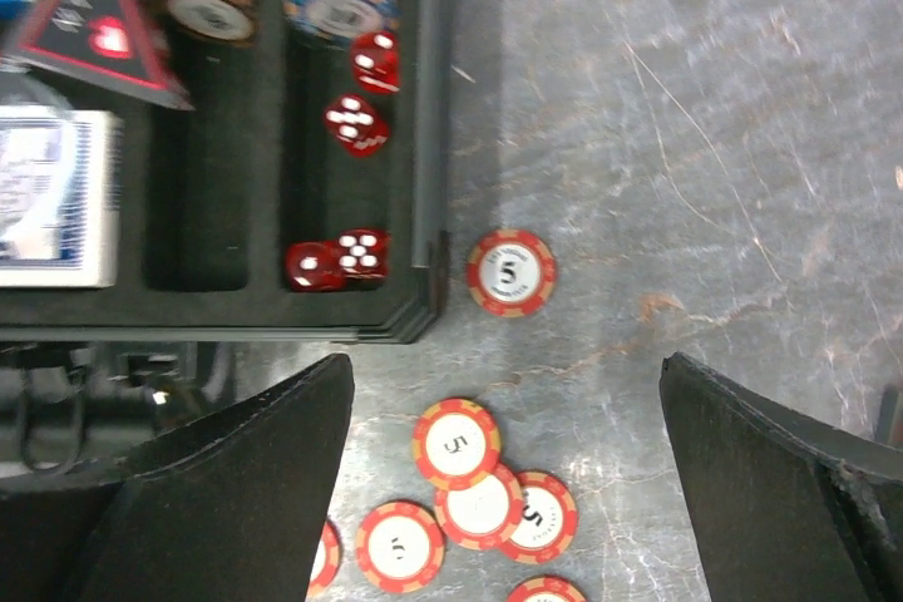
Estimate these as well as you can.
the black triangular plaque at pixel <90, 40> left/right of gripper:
Left
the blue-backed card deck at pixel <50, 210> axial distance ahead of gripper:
0.068 m
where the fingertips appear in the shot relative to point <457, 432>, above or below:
Above
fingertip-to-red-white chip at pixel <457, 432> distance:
0.100 m
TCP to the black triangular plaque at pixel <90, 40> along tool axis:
0.114 m
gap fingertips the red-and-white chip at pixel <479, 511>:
0.114 m
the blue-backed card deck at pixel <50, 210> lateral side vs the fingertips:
Left
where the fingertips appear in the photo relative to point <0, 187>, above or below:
Below
